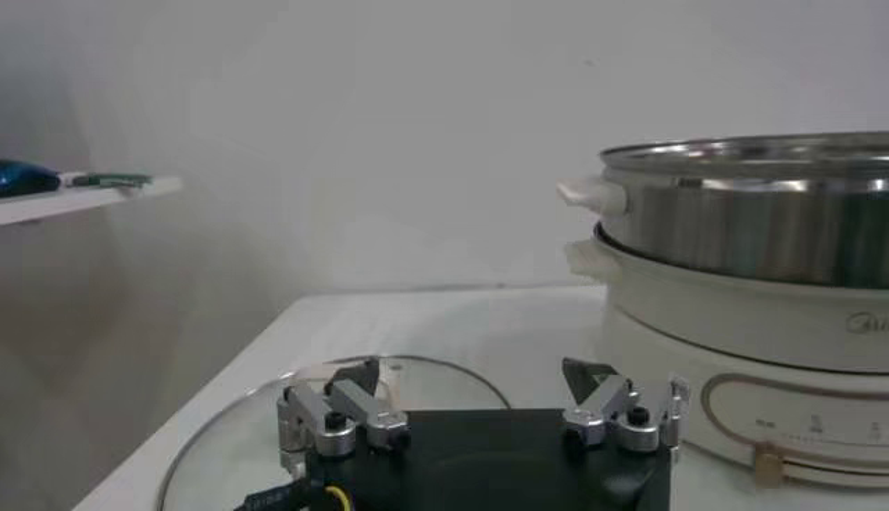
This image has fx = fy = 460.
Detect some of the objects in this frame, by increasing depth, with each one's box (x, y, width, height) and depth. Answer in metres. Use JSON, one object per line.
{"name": "stainless steel steamer pot", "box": [560, 132, 329, 157], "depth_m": 0.264}
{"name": "white electric cooker", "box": [560, 133, 329, 354], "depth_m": 0.283}
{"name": "blue object", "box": [0, 160, 61, 39], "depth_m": 0.457}

